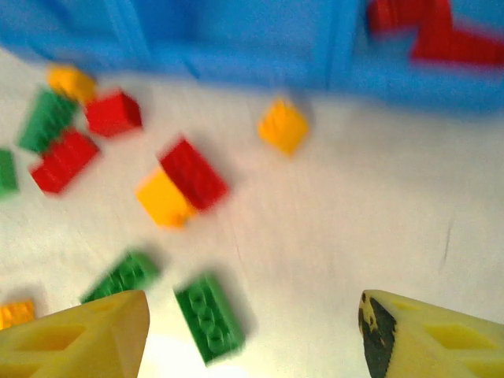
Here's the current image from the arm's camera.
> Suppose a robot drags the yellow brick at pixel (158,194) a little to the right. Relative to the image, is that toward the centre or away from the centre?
Toward the centre.
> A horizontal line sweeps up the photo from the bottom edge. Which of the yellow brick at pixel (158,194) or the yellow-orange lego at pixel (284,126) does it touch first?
The yellow brick.
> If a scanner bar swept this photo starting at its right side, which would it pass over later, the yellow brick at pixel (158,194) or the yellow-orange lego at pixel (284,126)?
The yellow brick.
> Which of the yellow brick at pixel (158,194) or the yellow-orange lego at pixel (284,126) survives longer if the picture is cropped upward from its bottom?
The yellow-orange lego.
